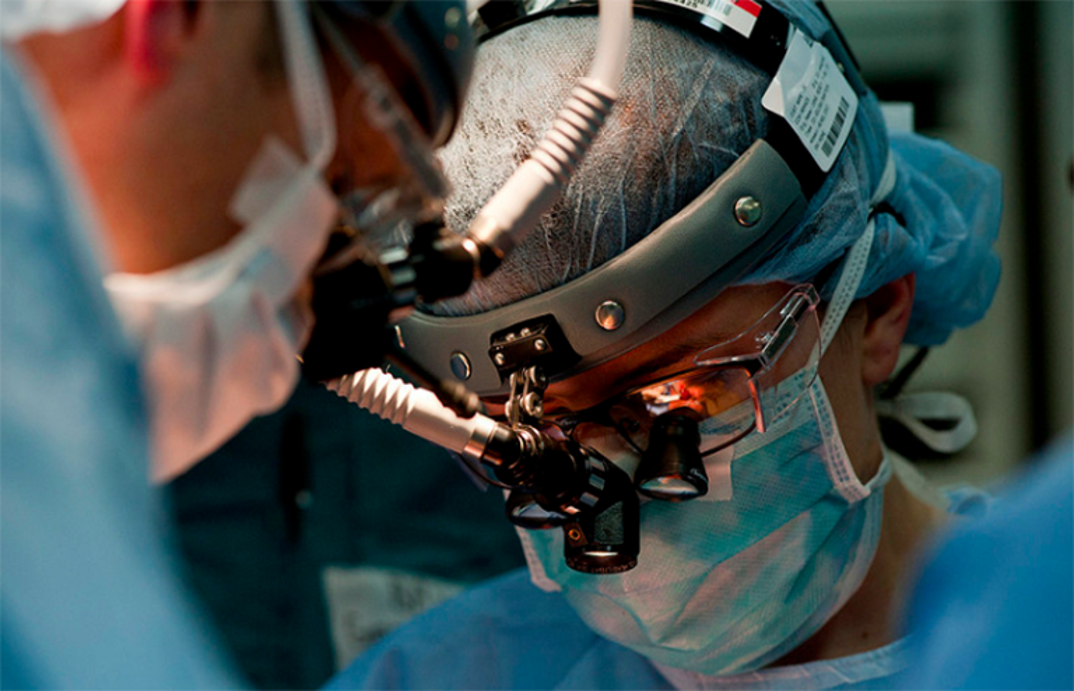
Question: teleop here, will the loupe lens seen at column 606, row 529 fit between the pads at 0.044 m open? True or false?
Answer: true

